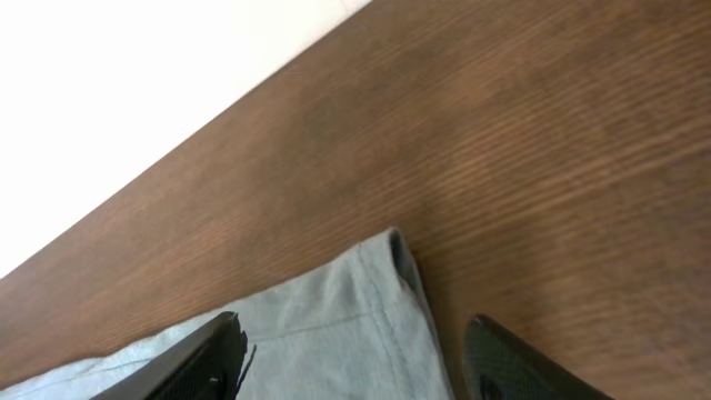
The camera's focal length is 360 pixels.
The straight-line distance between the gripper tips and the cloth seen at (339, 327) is 0.06 m.
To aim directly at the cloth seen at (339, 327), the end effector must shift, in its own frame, down.
